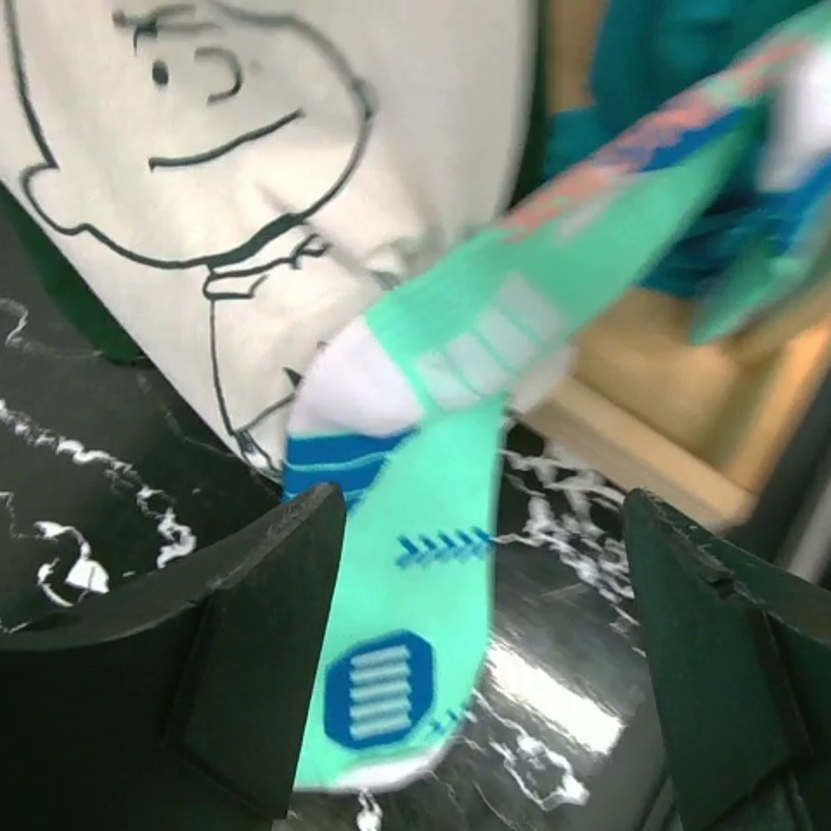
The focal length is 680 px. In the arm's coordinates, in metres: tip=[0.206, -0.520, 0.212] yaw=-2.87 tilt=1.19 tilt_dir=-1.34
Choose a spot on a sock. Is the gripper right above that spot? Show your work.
Sock: pixel (407, 632)
Where the gripper would land: (444, 570)
Error right in the picture ≈ -0.013 m
Error up in the picture ≈ -0.024 m
Picture right, in the arm's axes = (cos(yaw), sin(yaw)) = (cos(-2.87), sin(-2.87)) = (-0.963, -0.268)
Picture up, in the arm's axes = (-sin(yaw), cos(yaw)) = (0.268, -0.963)
Move = error right × picture right + error up × picture up = -0.013 × (-0.963, -0.268) + (-0.024) × (0.268, -0.963) = (0.006, 0.027) m
Goal = tip + move = (0.206, -0.520) + (0.006, 0.027) = (0.212, -0.493) m
Distance to move = √(0.006² + 0.027²) = 0.028 m
Lined up (within 0.02 m)? 0.028 ≥ 0.02, so no
